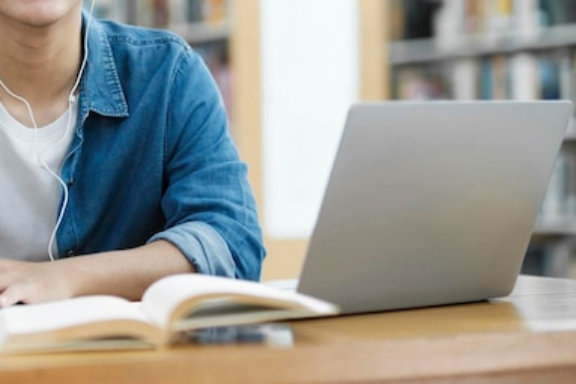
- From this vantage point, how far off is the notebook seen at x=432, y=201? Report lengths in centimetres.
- 172.4 centimetres
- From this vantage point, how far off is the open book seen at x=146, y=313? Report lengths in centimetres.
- 163.7 centimetres
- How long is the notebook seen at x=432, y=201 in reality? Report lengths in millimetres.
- 306 millimetres
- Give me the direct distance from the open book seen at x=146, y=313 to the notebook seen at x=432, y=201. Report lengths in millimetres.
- 296 millimetres
